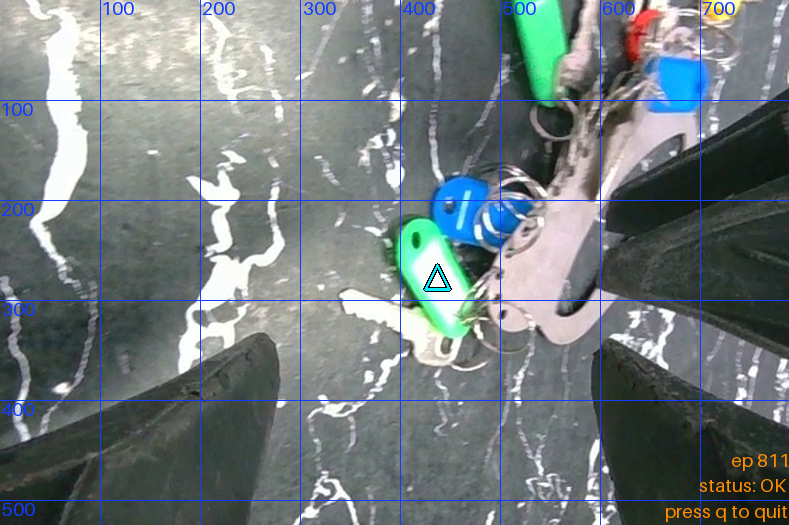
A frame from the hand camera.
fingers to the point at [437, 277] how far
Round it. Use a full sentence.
The distance separating the point at [437, 277] from the fingertips is 6 cm.

